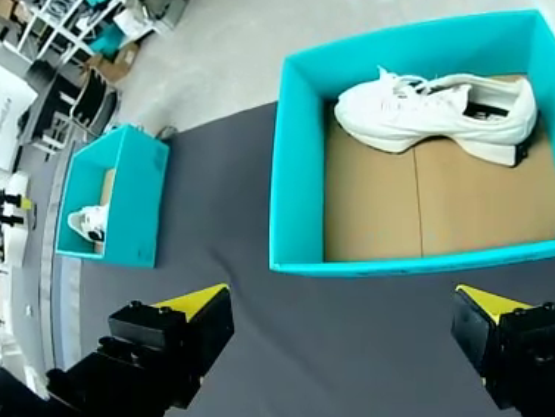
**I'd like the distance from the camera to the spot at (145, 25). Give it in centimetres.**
272.0cm

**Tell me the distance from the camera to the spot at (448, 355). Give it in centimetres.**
33.0cm

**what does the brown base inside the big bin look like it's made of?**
Probably cardboard

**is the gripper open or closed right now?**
The gripper is open, with its two fingers wide apart.

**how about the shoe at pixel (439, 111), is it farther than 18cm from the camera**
yes

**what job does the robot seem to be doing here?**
Moving shoes between bins

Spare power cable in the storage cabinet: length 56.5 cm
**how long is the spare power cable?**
56.5 cm

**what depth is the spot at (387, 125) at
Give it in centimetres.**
37.8cm

